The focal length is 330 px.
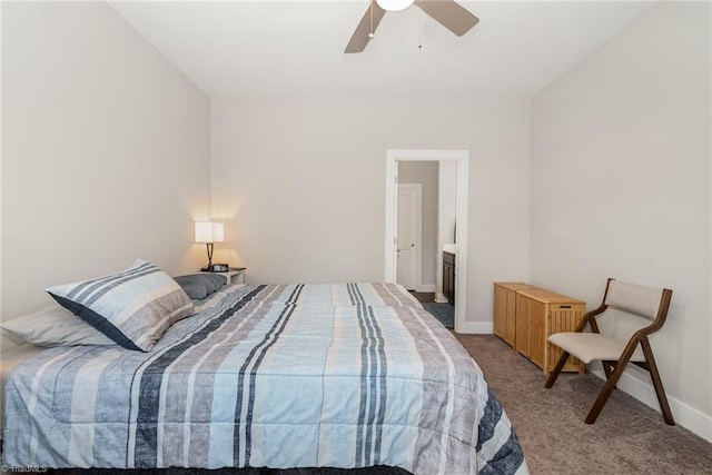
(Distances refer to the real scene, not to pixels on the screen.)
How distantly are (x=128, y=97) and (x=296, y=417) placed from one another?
242 cm

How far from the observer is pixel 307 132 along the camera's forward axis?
145 inches

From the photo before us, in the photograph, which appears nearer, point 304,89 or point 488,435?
point 488,435

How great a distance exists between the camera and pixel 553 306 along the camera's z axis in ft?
8.87

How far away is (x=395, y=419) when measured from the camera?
1.18 metres

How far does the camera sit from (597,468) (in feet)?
5.30

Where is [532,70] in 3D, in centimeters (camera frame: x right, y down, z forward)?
(164, -155, 303)

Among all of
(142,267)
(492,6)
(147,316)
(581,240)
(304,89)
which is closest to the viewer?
(147,316)

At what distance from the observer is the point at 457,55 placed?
274 centimetres

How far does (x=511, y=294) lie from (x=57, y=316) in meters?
3.48

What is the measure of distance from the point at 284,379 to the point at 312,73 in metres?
2.80

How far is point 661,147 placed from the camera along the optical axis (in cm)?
211

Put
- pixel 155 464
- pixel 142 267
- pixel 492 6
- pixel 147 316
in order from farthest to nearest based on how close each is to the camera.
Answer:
pixel 492 6
pixel 142 267
pixel 147 316
pixel 155 464

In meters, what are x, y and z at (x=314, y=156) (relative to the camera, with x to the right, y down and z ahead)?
(-0.47, -0.92, 3.69)

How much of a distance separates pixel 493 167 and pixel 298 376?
336 cm

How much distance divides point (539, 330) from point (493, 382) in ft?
2.08

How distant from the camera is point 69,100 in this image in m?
1.82

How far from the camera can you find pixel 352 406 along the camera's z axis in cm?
118

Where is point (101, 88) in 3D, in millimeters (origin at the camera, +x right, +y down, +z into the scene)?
(-1603, -940, 2055)

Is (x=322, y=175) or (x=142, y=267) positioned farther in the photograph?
(x=322, y=175)

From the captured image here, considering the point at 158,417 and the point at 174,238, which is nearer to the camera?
the point at 158,417

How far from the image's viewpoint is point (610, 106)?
253cm

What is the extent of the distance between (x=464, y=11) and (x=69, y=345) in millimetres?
2429
